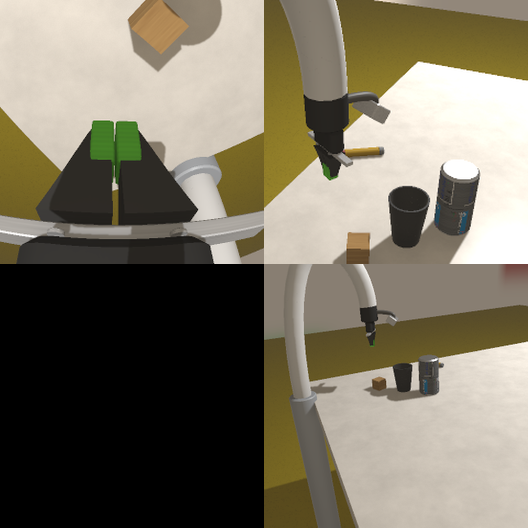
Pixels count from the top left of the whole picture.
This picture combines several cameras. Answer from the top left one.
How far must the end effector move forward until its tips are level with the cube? 4 inches forward.
